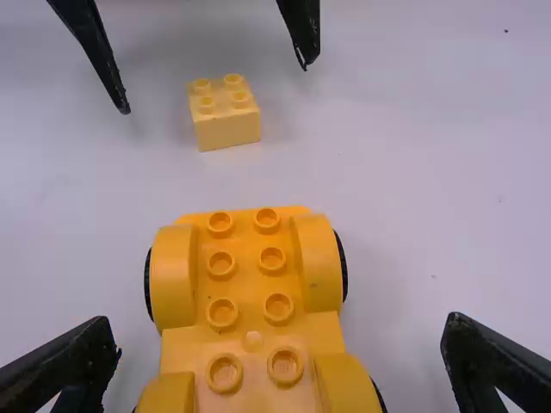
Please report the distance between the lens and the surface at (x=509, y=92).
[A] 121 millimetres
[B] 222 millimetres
[B]
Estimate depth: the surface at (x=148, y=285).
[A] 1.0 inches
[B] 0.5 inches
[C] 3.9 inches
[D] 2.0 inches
[C]
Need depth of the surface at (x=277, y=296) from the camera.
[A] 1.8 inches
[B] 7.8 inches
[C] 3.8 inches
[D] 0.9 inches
[C]
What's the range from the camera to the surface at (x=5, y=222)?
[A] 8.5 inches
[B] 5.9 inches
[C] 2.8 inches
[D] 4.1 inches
[B]
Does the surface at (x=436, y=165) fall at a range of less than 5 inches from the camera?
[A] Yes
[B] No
[B]
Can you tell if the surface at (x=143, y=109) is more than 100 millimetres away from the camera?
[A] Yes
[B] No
[A]
